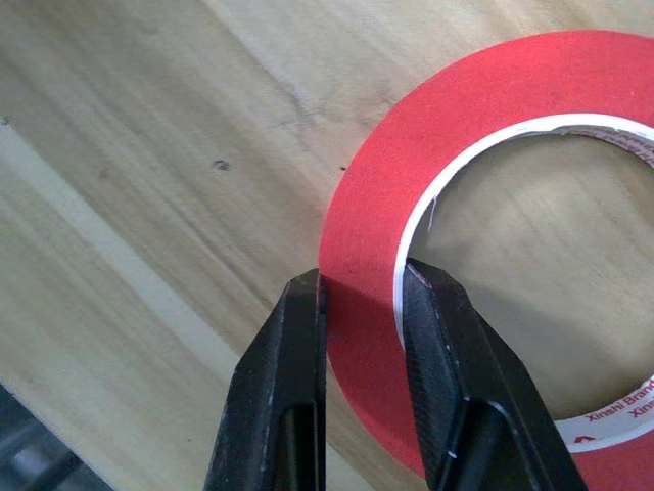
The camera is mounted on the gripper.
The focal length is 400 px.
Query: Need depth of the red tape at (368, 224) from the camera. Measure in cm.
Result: 9.5
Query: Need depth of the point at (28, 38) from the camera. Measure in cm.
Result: 10.7
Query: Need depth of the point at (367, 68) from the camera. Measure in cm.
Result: 10.5
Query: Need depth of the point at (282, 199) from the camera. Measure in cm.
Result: 11.0
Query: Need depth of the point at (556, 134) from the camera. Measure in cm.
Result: 9.8
